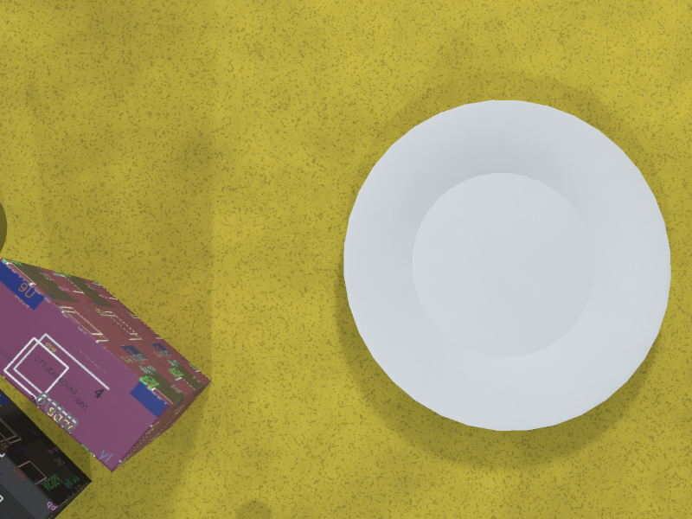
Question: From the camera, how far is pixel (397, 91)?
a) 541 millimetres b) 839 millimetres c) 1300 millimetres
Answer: a

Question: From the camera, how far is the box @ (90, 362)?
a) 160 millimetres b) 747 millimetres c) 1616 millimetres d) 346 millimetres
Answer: d

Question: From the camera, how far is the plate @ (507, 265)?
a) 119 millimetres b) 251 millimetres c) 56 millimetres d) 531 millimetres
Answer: d

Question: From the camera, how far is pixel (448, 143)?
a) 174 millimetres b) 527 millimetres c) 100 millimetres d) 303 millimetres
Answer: b

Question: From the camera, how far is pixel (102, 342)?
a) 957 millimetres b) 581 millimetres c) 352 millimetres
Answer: c

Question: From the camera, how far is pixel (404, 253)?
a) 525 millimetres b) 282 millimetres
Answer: a

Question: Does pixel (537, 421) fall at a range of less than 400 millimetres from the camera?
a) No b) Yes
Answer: a

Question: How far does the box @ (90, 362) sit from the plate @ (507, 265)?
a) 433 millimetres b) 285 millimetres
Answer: b

